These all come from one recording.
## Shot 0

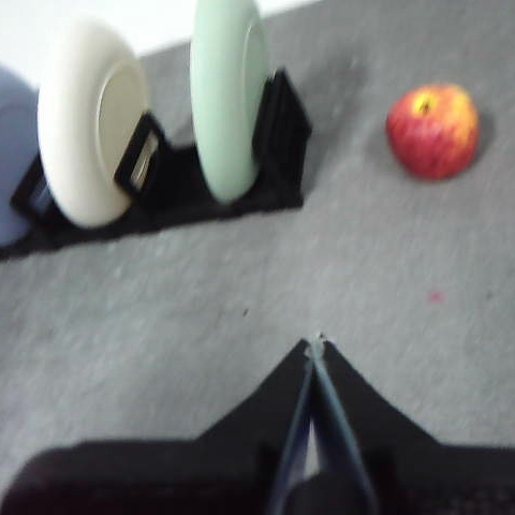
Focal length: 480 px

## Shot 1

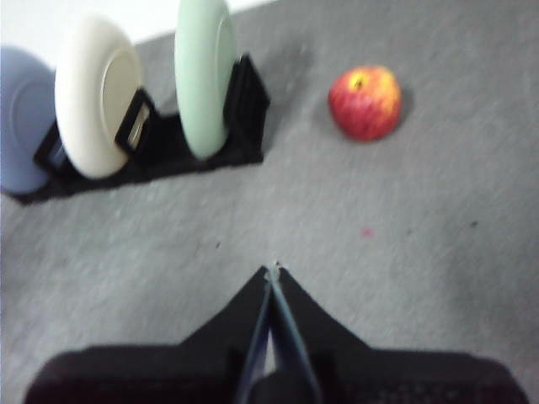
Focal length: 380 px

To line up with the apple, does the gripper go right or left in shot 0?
right
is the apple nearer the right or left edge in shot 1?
right
